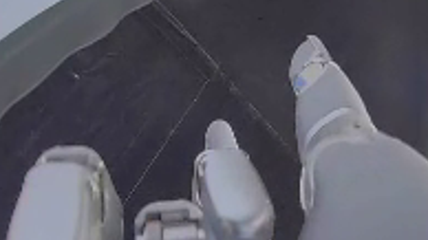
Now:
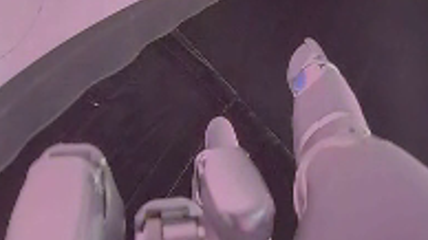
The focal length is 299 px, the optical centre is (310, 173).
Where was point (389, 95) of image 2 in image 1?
[371, 74]
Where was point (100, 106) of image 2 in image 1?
[80, 78]
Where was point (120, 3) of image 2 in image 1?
out of view
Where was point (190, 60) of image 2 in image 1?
[172, 32]
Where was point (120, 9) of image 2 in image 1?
out of view
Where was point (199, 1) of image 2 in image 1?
out of view
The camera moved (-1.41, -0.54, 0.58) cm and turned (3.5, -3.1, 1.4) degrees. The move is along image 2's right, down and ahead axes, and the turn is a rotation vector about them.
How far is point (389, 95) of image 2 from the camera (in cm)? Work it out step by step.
Same point in image 1: (371, 74)
Lens distortion: too large to triangulate
Estimated depth ≈ 115.0 cm
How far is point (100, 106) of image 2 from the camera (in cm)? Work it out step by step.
Same point in image 1: (80, 78)
Lens distortion: too large to triangulate
Estimated depth ≈ 59.1 cm
